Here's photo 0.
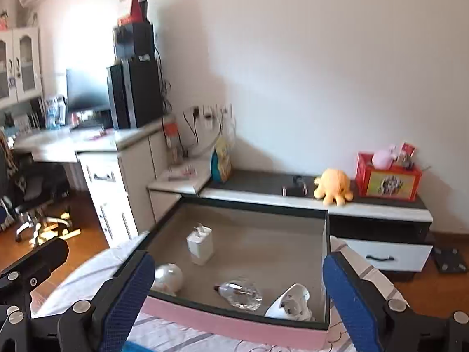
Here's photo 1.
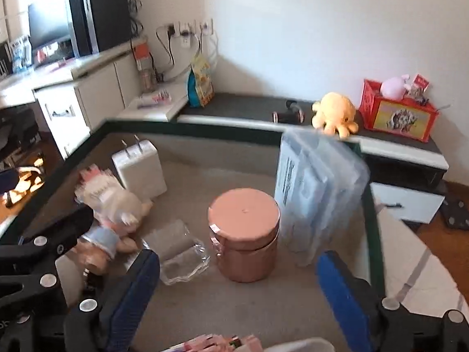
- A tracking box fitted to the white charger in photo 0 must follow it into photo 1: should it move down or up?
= up
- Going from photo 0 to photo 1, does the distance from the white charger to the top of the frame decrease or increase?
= decrease
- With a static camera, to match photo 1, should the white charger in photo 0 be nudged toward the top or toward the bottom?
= toward the top
